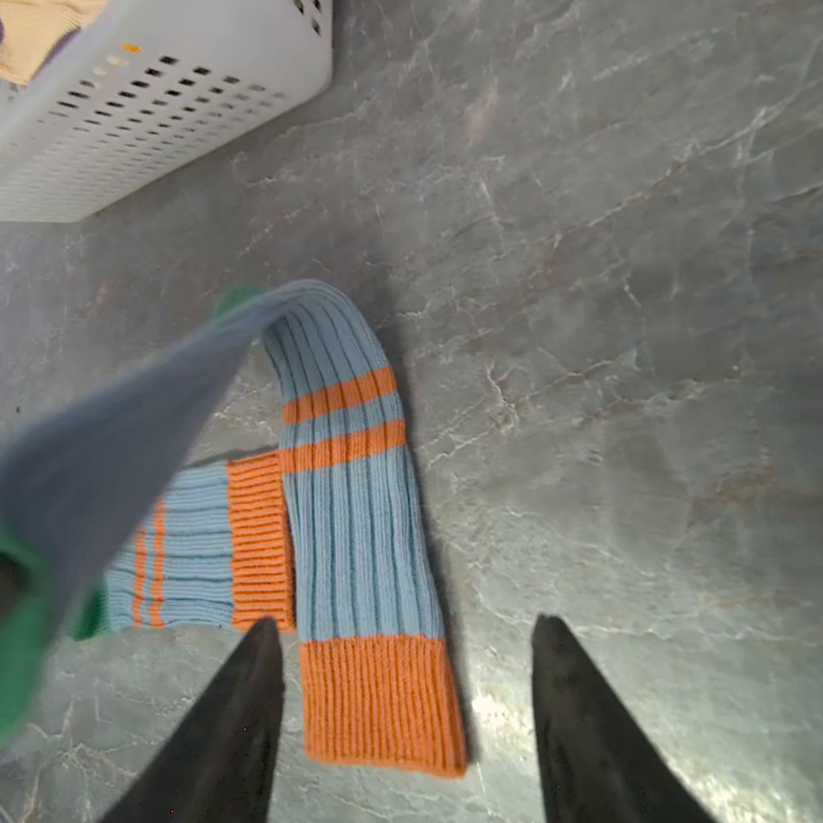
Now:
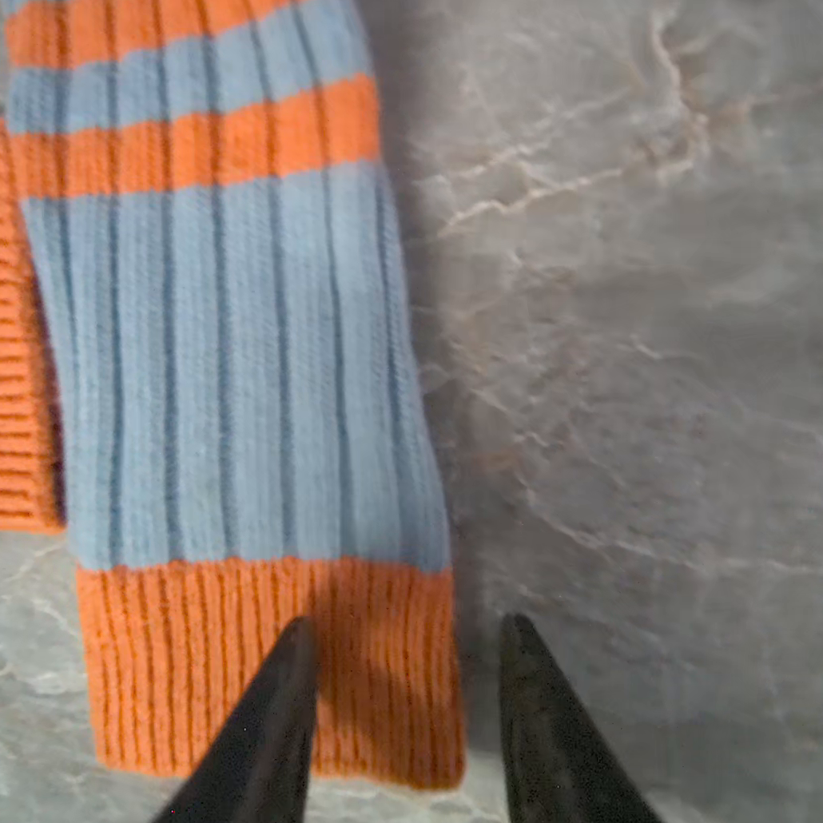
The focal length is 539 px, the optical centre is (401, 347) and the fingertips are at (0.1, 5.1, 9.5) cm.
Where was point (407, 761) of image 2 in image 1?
[434, 757]
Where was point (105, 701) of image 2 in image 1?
[309, 717]
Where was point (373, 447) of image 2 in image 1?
[405, 572]
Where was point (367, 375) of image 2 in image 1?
[401, 537]
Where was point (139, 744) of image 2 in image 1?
[321, 741]
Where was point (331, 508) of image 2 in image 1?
[392, 606]
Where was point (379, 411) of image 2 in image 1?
[406, 553]
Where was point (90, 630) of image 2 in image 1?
[304, 676]
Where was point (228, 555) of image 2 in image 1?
[355, 634]
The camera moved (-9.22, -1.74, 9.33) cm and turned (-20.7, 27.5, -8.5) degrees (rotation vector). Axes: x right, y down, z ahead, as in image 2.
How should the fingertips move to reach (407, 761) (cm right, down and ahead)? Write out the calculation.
In image 1: (434, 757)
Lens distortion: small
Corrected for the turn = (434, 757) rotated by (20.7, -27.5, 8.5) degrees = (133, 513)
Disparity in x = 133 - 407 = -274 px
Pixels from centre = 133 - 401 = -268 px
Depth = (focal length × move right - pixels from centre × move ahead) / disparity = (539 × (-9.22) - (-268) × 9.33) / (-274) = (-4969.58 - (-2500.44)) / (-274) = -2469.14 / (-274) = 9.0 cm
Right of the camera ≈ 0.1 cm
Down from the camera ≈ 6.5 cm
Offset = (right, down, depth) - fingertips = (0.1, 6.5, 9.0) - (0.1, 5.1, 9.5) = (0.0, 1.4, -0.5) cm
Would the fingertips close on that exact spot? maybe
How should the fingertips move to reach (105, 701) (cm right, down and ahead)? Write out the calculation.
In image 1: (309, 717)
Lens distortion: small, but non-square pixels can throw off triangulation
Depth ≈ 9.9 cm
Right of the camera ≈ -5.5 cm
Down from the camera ≈ 6.1 cm
Offset = (right, down, depth) - fingertips = (-5.5, 6.1, 9.9) - (0.1, 5.1, 9.5) = (-5.6, 1.0, 0.4) cm
Would the fingertips close on that exact spot? no
